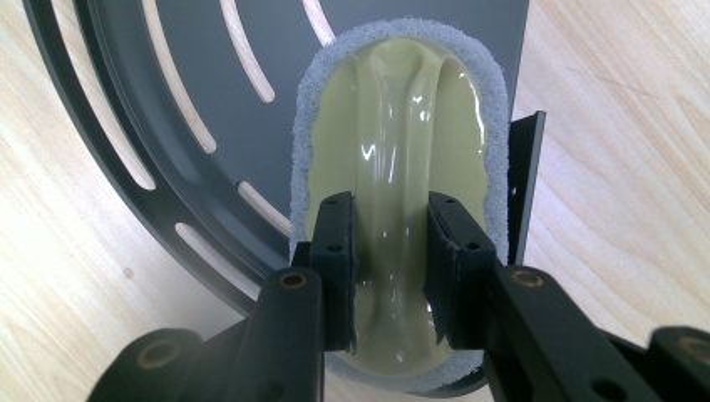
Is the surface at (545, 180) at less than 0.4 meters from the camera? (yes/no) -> Yes
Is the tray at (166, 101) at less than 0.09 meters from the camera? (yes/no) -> No
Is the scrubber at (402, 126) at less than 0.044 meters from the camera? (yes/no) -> No
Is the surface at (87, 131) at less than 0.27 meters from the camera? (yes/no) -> Yes
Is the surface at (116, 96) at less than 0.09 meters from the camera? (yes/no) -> No
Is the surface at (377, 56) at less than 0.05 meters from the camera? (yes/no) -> No
